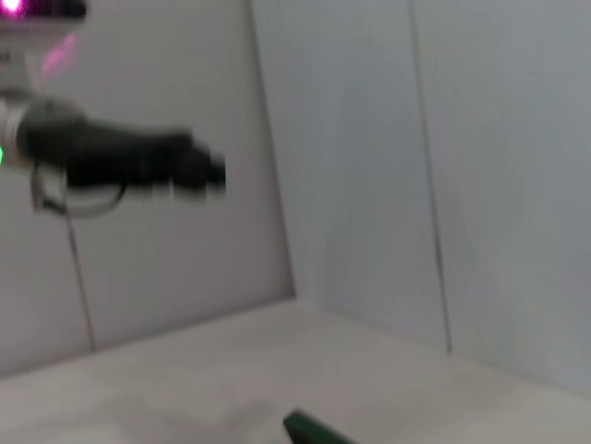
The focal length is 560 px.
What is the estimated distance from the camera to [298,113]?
0.898 m

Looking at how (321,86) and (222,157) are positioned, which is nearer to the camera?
(321,86)

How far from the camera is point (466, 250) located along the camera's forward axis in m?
0.648

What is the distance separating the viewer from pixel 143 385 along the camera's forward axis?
0.745 m

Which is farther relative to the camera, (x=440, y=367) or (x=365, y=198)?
(x=365, y=198)

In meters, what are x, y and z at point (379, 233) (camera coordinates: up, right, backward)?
(-0.014, 0.110, -0.785)

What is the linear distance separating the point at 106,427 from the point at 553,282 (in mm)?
508

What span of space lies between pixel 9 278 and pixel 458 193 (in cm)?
66.3

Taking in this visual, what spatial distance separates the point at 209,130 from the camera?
3.170ft

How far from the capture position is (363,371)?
0.692 meters

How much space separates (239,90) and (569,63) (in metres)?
0.603

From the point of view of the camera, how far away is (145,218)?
93.7 centimetres

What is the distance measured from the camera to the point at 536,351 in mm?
597

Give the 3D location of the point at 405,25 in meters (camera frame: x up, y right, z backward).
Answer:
(0.229, 0.120, -0.651)

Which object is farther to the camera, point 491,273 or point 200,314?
point 200,314

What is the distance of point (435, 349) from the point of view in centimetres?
72.5

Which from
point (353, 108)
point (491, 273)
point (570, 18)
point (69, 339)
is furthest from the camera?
point (69, 339)

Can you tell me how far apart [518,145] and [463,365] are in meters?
0.269

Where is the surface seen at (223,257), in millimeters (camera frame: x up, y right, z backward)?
(-61, -143, -1015)

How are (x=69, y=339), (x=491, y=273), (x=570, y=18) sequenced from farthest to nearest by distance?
(x=69, y=339) → (x=491, y=273) → (x=570, y=18)

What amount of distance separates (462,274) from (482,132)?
0.173 meters

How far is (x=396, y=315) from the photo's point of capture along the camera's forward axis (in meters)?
0.798

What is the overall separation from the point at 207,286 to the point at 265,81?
376 millimetres
